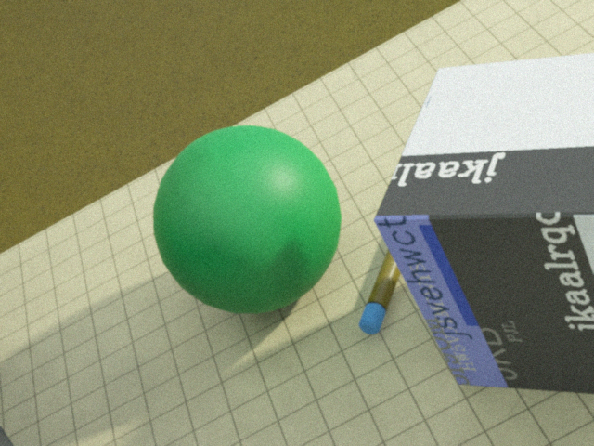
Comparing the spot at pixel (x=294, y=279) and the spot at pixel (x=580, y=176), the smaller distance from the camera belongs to the spot at pixel (x=580, y=176).
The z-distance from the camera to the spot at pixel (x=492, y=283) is 29.3 cm.
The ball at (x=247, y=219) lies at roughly 35.2 cm from the camera.
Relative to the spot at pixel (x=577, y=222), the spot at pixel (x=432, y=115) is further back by 4.9 cm.
